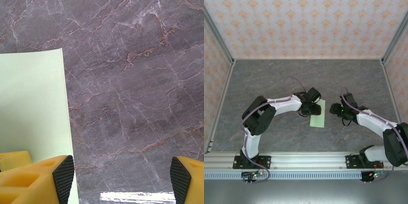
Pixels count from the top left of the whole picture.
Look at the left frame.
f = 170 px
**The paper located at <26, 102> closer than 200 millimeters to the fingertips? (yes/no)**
yes

